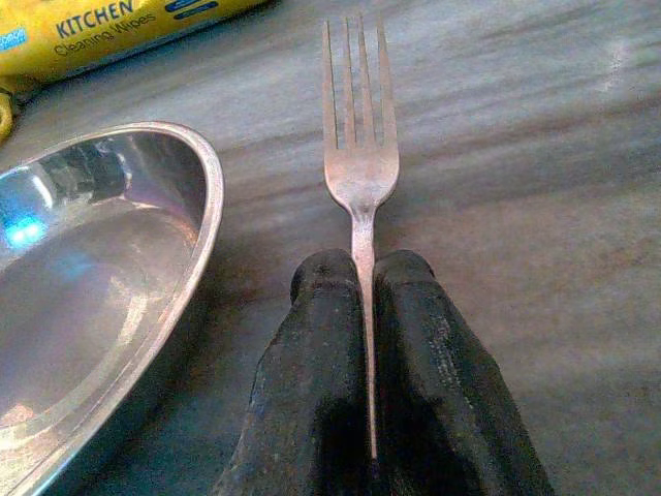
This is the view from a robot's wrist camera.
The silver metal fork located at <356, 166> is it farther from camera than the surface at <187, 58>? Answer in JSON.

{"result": false}

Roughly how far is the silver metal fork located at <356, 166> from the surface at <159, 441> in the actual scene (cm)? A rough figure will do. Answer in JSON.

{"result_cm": 9}

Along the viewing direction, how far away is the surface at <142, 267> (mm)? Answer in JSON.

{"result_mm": 146}

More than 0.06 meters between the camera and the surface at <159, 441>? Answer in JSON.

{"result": true}

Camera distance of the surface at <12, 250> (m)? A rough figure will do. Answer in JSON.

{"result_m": 0.17}

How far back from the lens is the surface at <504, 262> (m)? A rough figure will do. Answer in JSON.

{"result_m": 0.10}

